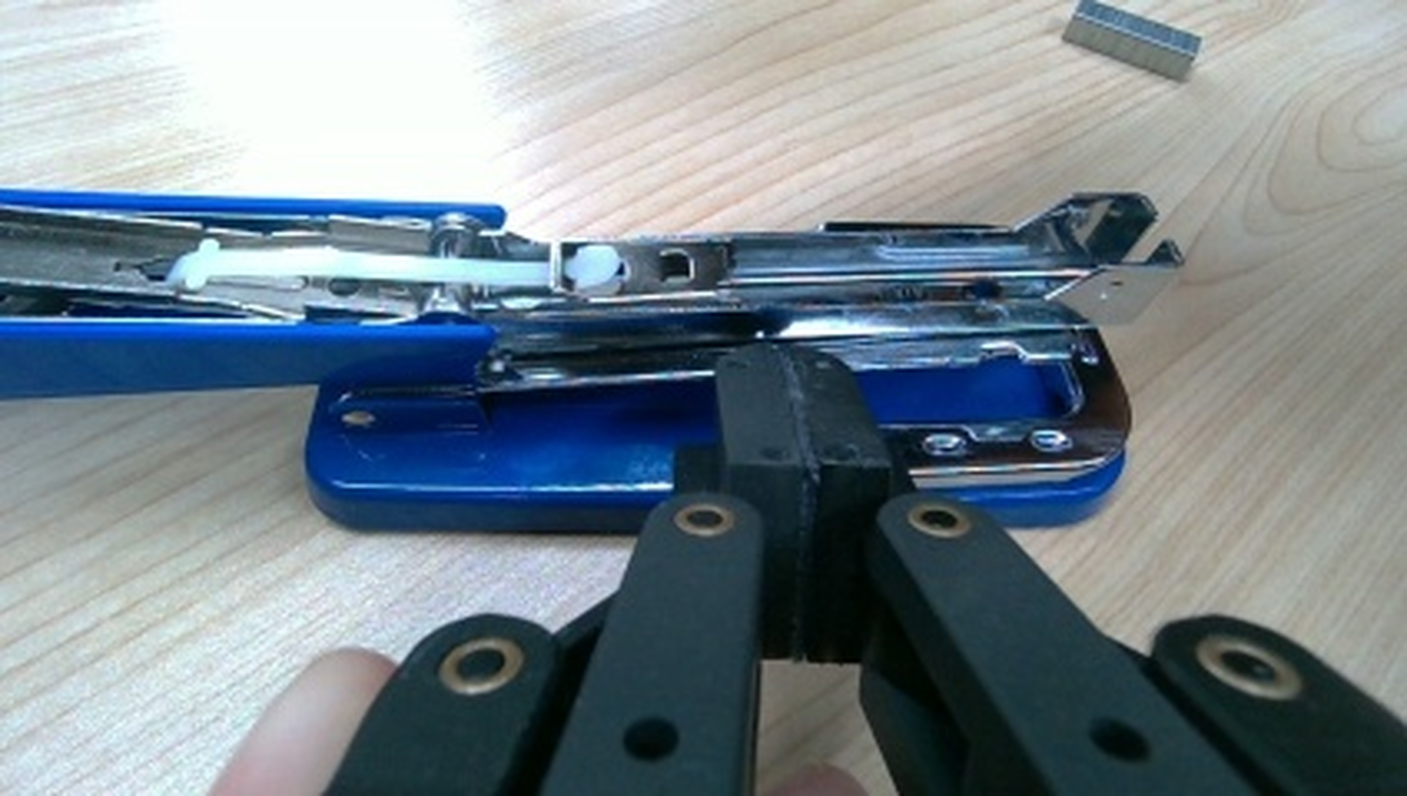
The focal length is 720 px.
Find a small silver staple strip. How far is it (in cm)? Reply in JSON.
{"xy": [1110, 31], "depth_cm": 20.8}
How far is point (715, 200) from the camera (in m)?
0.161
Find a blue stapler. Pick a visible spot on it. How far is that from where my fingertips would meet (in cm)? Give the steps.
Where the fingertips would meet: at (765, 446), depth ≈ 11.4 cm
Blue stapler: at (506, 356), depth ≈ 10.5 cm
Ahead = object depth - fingertip depth = 10.5 - 11.4 = -0.9 cm
Right of the fingertips ≈ -3.9 cm
Down from the fingertips ≈ -1.4 cm
Distance = √(ahead² + right² + down²) = √((-0.9)² + (-3.9)² + (-1.4)²) = 4.2 cm
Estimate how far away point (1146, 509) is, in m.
0.127
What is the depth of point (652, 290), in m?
0.103
